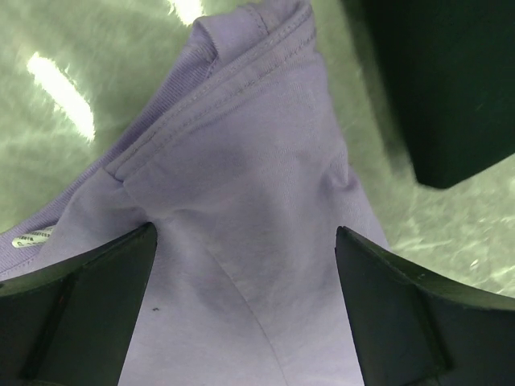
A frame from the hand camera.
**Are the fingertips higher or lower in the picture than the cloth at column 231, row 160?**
lower

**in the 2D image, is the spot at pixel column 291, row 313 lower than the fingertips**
yep

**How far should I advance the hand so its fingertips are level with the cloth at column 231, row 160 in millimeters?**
17

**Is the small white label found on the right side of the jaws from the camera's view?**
nope

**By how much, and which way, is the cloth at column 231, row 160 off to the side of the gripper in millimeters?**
left 5

